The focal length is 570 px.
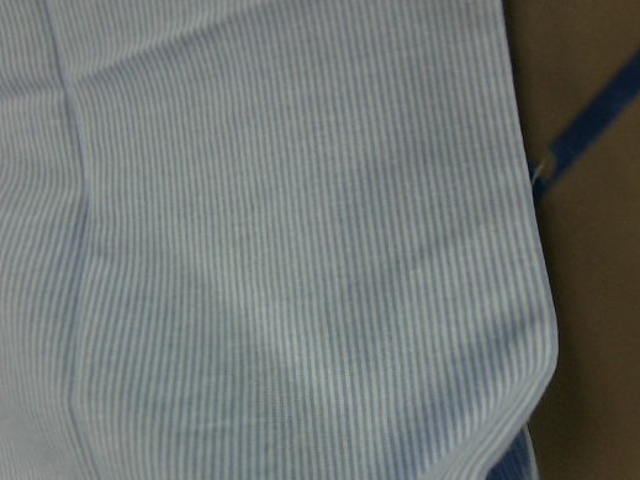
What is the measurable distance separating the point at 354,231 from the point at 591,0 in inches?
4.28

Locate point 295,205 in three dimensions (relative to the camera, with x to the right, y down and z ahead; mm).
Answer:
(-9, -13, 213)

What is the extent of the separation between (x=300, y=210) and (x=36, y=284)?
4.59 inches

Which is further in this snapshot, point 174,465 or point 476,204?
point 174,465

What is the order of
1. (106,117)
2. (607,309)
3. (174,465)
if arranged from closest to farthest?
(607,309), (174,465), (106,117)

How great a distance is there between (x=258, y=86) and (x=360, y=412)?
0.418 ft

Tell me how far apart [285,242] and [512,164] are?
3.36 inches

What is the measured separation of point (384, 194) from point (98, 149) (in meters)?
0.12

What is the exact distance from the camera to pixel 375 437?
0.20m

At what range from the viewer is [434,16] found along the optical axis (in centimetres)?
19.8

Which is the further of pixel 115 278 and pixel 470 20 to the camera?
pixel 115 278

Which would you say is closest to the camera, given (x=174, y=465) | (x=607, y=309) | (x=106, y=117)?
(x=607, y=309)

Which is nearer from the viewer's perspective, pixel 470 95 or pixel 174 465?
pixel 470 95

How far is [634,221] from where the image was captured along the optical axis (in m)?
0.18

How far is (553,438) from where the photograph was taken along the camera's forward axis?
194mm

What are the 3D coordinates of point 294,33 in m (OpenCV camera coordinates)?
(-0.010, -0.077, 0.214)

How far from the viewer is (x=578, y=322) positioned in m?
0.19

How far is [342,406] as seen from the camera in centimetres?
20.3

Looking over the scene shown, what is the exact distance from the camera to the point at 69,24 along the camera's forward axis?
0.778ft

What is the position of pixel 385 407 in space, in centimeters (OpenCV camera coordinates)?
(2.3, 5.8, 19.7)

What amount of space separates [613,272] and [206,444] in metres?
0.16

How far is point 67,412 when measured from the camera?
0.767 ft

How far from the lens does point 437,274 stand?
19.7cm
